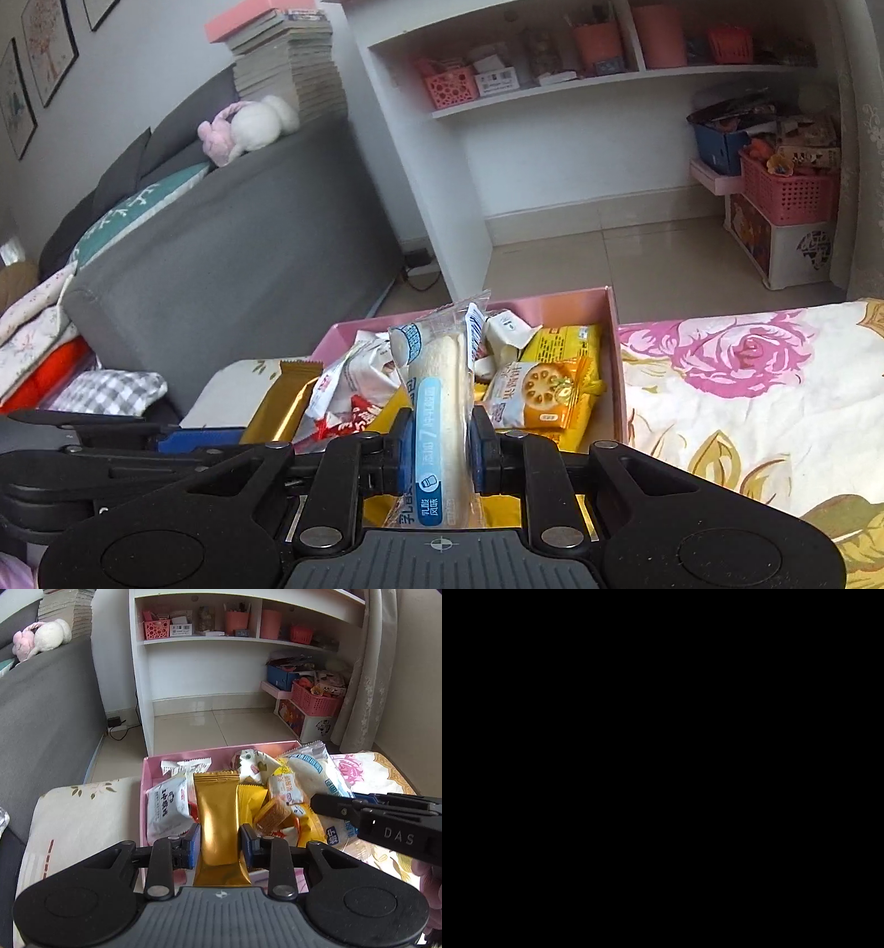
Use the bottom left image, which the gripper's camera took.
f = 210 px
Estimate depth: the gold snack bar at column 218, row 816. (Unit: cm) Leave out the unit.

15.4

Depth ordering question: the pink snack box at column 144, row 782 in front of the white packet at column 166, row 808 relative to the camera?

no

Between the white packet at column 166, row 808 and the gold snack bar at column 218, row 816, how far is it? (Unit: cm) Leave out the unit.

8.9

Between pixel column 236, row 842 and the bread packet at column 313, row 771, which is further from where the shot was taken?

bread packet at column 313, row 771

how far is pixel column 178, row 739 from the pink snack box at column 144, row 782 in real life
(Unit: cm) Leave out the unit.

70.7

